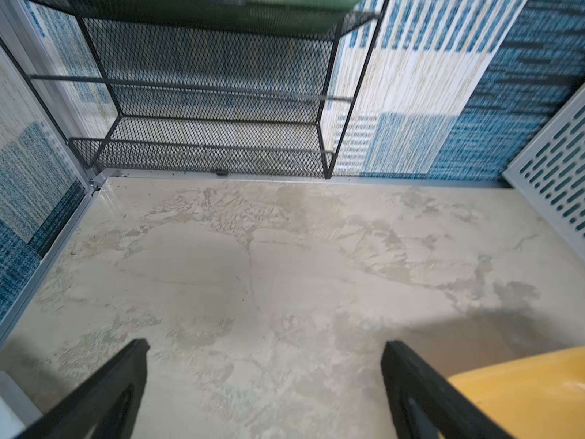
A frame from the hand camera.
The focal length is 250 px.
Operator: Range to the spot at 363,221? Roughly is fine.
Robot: 38 cm
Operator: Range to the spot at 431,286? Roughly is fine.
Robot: 32 cm
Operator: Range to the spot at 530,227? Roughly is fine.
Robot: 41 cm
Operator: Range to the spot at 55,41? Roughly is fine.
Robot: 31 cm
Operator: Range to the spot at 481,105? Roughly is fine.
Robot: 42 cm
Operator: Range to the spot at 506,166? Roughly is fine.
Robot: 50 cm
